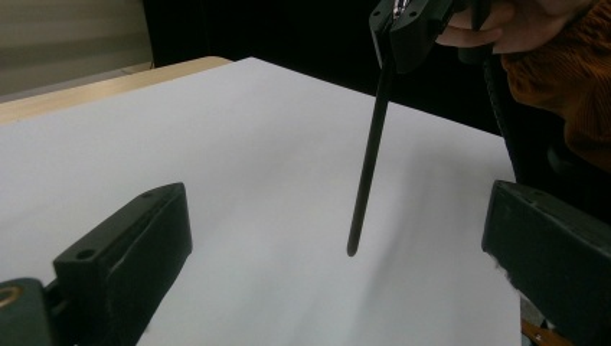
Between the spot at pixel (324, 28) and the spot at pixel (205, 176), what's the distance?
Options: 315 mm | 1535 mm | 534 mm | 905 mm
905 mm
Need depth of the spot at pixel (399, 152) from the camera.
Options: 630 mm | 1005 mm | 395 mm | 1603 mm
395 mm
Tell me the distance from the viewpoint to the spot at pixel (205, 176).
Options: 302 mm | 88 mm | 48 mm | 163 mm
302 mm
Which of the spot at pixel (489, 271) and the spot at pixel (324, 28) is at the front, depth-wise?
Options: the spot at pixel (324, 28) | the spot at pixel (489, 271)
the spot at pixel (489, 271)
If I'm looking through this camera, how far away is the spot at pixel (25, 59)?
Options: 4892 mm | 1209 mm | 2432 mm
1209 mm
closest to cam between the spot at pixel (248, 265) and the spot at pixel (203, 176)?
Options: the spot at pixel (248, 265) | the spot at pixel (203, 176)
the spot at pixel (248, 265)
